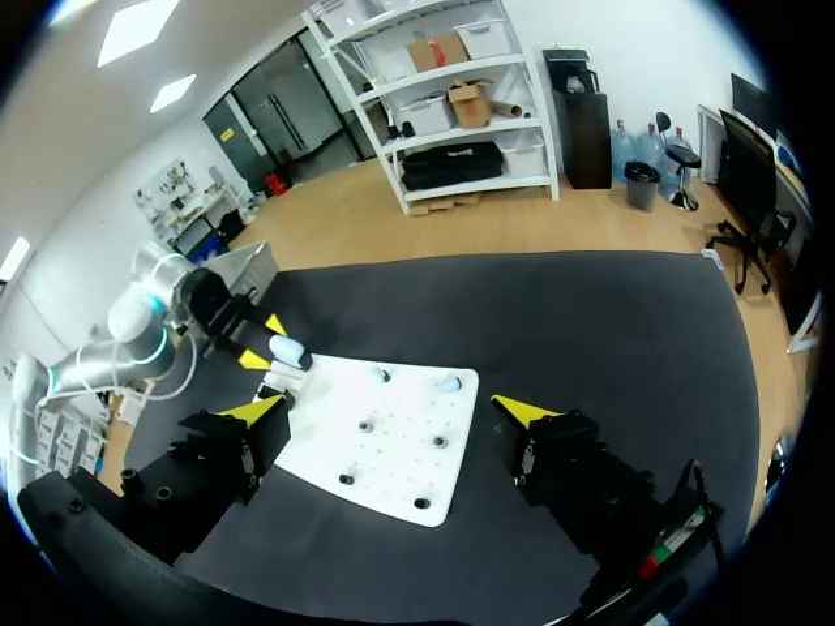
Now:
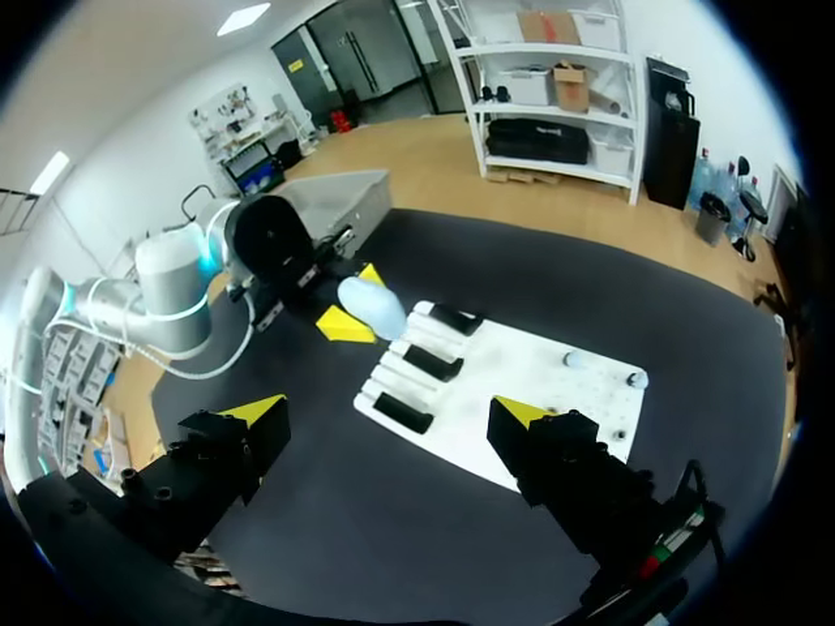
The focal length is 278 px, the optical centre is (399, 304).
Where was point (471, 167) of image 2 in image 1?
[395, 207]
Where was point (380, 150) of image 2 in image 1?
[312, 208]
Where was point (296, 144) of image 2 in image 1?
[237, 213]
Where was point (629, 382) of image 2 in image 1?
[455, 388]
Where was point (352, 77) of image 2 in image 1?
[281, 138]
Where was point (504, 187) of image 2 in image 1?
[427, 219]
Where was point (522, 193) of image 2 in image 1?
[444, 221]
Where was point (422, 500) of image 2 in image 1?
[283, 506]
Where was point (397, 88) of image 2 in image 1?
[326, 141]
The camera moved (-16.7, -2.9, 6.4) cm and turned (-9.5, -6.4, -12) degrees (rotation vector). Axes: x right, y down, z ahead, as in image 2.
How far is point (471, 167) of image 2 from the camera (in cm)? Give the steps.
Match in image 1: (395, 207)
Lens distortion: too large to triangulate
Depth ≈ 197.6 cm
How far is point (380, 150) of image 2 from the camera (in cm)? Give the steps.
Match in image 1: (312, 208)
Lens distortion: too large to triangulate
Depth ≈ 278.9 cm
